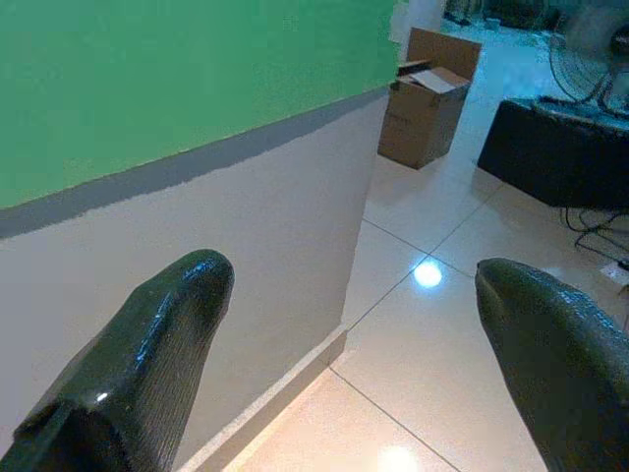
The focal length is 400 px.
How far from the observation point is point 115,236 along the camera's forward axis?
34.7cm

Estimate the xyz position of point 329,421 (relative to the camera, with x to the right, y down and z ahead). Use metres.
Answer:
(0.025, 0.390, 0.845)

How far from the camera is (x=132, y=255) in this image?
37.1 centimetres

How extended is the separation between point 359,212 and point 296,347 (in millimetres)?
292

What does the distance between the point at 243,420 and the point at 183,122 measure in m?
0.595

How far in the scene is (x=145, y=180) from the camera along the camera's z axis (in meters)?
0.343

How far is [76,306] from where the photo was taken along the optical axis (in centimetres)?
35.2

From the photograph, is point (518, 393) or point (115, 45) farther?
point (115, 45)

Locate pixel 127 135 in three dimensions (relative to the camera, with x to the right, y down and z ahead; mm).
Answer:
(-146, -76, 308)

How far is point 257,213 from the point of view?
48.7cm

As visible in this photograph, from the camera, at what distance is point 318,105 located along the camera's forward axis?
1.552ft

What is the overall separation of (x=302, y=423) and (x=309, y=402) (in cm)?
4.7

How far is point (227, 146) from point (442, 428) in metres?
0.761

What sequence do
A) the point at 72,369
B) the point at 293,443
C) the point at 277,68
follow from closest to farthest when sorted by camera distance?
1. the point at 72,369
2. the point at 277,68
3. the point at 293,443

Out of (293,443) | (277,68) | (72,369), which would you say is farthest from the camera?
(293,443)

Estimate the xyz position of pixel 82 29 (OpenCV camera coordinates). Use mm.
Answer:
(-148, -129, 253)

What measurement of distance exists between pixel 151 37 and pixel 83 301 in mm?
228

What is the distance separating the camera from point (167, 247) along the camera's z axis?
1.310 feet

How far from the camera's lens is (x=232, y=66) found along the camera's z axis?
352mm

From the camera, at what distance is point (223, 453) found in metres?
0.731

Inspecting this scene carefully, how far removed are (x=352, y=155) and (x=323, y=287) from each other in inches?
10.63

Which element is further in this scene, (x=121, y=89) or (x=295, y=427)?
(x=295, y=427)

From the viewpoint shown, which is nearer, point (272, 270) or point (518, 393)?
point (518, 393)
